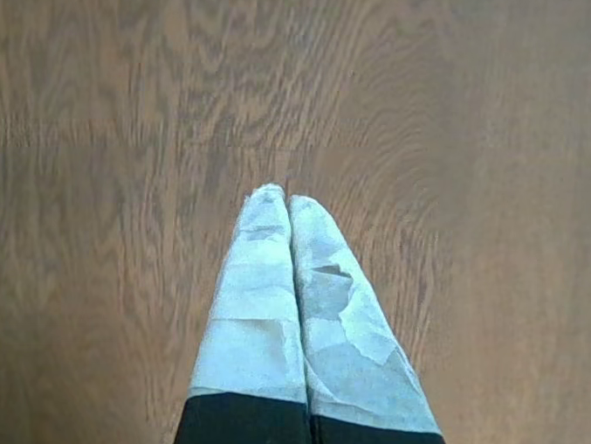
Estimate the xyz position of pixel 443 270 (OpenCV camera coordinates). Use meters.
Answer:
(0.153, 0.052, 0.609)

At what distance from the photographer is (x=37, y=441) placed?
1.826 ft

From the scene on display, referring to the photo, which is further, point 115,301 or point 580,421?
point 580,421

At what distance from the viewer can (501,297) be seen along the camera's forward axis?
2.033ft

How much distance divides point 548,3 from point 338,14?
0.215 m

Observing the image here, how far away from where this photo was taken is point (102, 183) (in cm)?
55.3

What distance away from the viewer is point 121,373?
0.566 meters

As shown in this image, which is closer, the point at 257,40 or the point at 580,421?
the point at 257,40

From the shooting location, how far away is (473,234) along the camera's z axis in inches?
24.05

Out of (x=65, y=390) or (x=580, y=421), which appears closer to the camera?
(x=65, y=390)

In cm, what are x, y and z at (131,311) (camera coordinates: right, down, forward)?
(-17.0, 9.3, 56.4)

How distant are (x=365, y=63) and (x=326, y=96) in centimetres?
5.2

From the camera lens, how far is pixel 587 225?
628mm

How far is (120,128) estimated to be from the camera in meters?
0.553

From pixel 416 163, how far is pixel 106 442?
437mm

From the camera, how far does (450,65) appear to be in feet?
1.949

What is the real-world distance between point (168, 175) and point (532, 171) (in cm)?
37.7

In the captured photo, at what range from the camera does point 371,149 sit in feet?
1.931

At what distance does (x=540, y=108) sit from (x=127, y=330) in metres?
0.486

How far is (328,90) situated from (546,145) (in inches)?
9.25

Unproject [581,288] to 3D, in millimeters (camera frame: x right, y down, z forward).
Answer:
(304, 72, 632)
